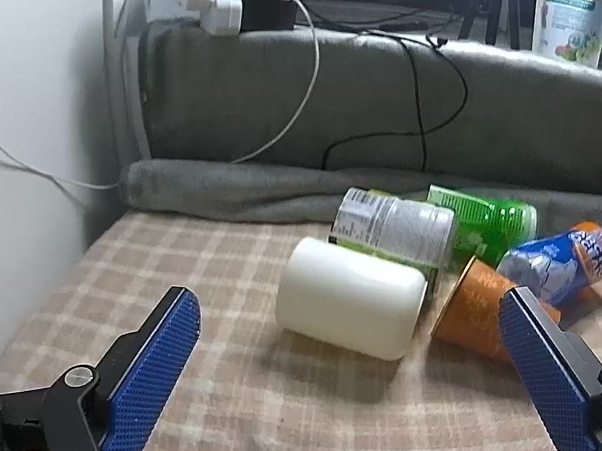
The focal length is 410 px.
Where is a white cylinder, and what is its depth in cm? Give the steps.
Location: (348, 299)
Edge pixels: (281, 279), (416, 319)
Apparent span = √((416 - 281)² + (319 - 279)²) = 141 px
Real span ≈ 9.4 cm
Depth = focal length × real span / apparent span = 410 × 9.4 / 141 = 27.3 cm
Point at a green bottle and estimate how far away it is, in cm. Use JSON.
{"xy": [488, 227], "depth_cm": 37.3}
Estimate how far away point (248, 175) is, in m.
0.431
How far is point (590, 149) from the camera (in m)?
0.440
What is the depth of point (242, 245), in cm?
39.5
